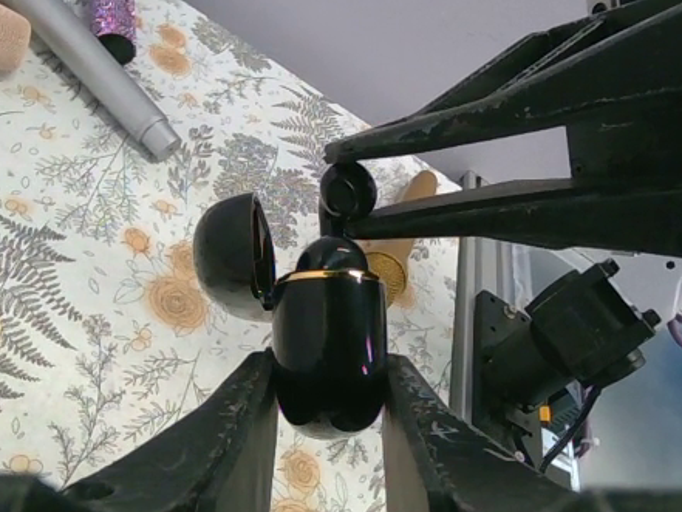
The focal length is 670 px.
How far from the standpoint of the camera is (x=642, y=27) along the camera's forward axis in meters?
0.135

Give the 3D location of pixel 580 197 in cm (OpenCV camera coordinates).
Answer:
(5.3, -1.3, 14.8)

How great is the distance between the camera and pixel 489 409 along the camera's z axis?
55.7 centimetres

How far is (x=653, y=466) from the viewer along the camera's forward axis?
0.652 m

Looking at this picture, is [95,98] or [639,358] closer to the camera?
[639,358]

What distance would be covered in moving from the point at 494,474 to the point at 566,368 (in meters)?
0.484

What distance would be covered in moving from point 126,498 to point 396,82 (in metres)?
0.743

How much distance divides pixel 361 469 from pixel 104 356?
18.9cm

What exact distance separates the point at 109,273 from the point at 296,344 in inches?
13.99

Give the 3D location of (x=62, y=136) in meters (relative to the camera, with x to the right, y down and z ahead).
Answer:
(-0.207, -0.088, 0.496)

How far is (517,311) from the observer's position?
0.671 meters

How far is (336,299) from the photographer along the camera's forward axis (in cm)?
12.2

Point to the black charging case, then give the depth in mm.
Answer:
[331, 325], 121 mm

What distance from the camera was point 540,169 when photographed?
2.707ft

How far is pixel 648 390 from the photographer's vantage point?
740 mm

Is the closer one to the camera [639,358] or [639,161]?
[639,161]

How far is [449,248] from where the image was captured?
69.9 centimetres

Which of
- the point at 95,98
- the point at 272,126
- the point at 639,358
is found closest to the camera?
the point at 639,358
